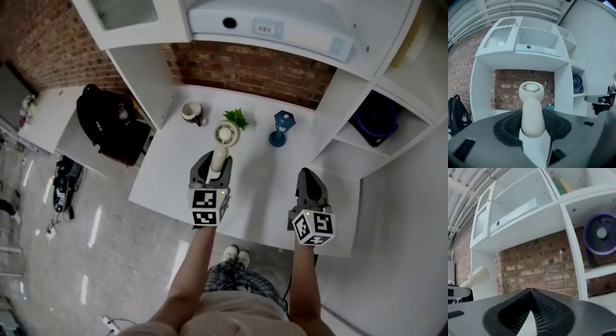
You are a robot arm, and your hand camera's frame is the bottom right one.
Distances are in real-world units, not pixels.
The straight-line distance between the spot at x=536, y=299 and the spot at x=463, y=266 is two hundred fifteen centimetres.
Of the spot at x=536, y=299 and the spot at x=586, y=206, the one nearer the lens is the spot at x=536, y=299.
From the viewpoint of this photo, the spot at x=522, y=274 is sixty-six centimetres away.
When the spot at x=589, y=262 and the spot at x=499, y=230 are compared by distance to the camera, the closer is the spot at x=589, y=262.
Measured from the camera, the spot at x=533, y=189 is forty-seven centimetres away.
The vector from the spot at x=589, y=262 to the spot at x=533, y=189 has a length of fifty-eight centimetres.
